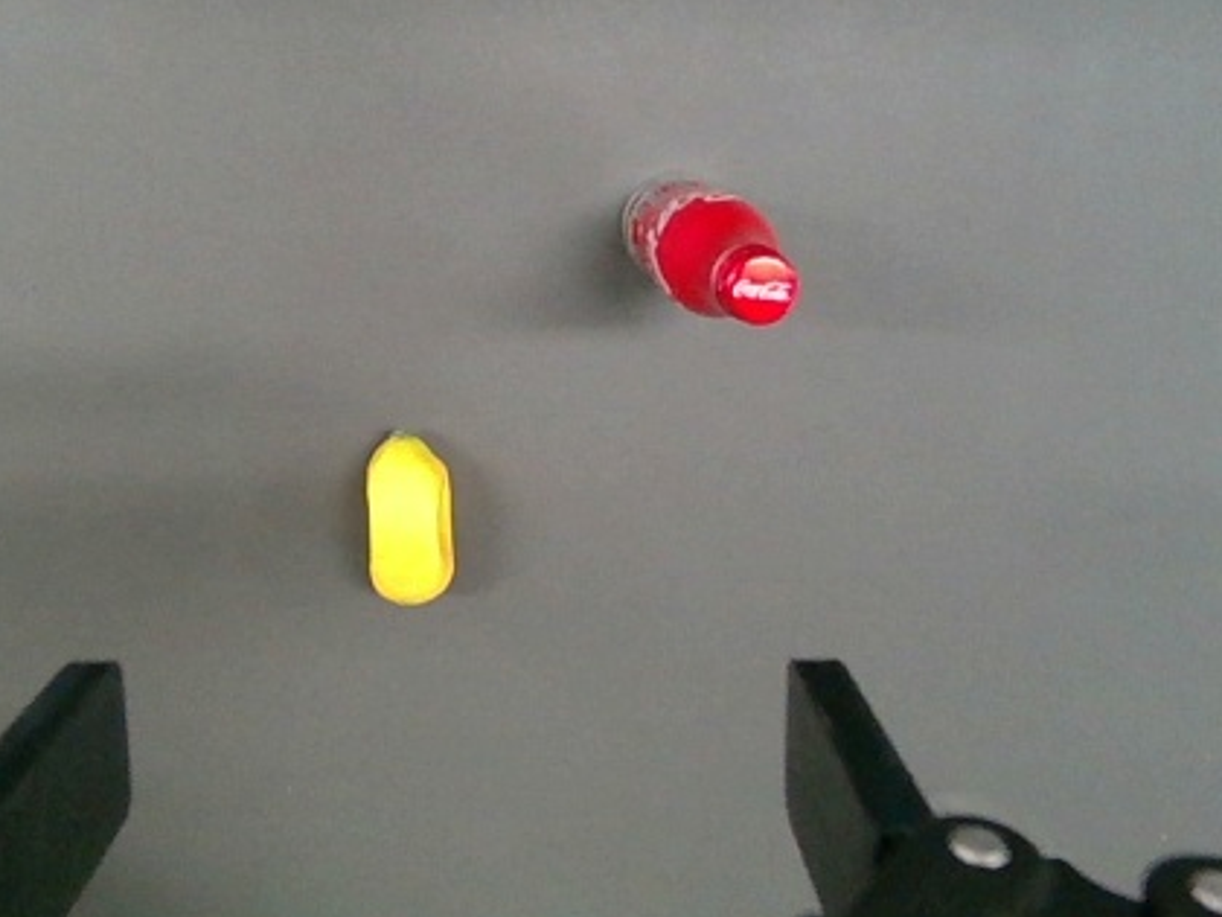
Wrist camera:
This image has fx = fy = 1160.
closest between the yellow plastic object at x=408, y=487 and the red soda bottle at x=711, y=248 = The red soda bottle
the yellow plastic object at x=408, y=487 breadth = 40 millimetres
